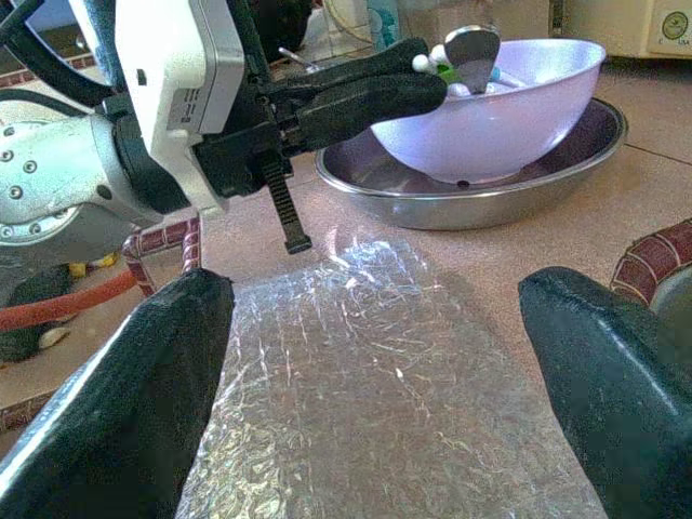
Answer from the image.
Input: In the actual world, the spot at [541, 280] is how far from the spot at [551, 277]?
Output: About 0.2 centimetres.
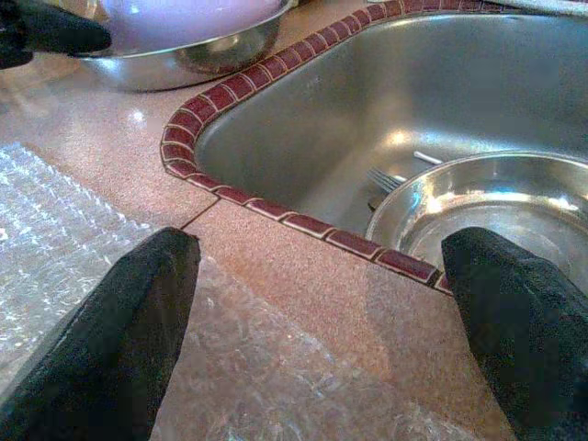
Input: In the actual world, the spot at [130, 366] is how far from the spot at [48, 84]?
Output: About 35.7 centimetres.
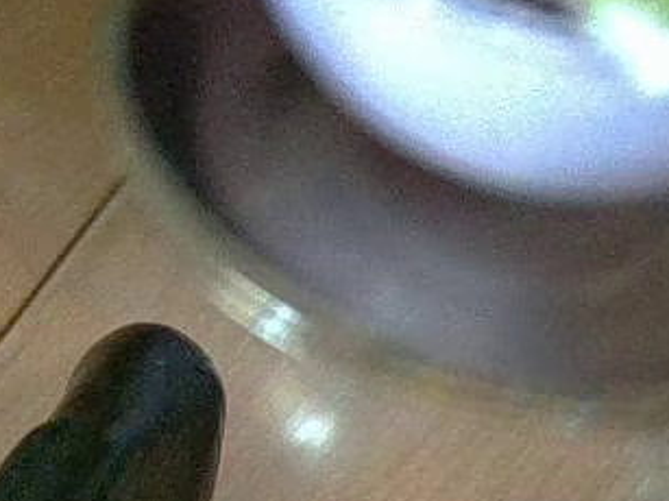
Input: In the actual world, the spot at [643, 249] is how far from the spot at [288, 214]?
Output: About 7.9 centimetres.
